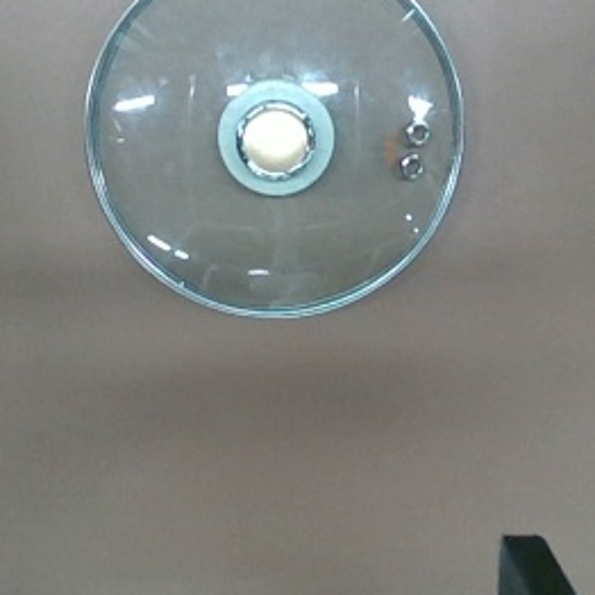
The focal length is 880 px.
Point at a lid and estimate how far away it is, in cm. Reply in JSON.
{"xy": [273, 121], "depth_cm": 50.5}
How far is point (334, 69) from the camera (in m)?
0.56
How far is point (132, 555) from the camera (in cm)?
60.6
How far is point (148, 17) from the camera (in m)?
0.55
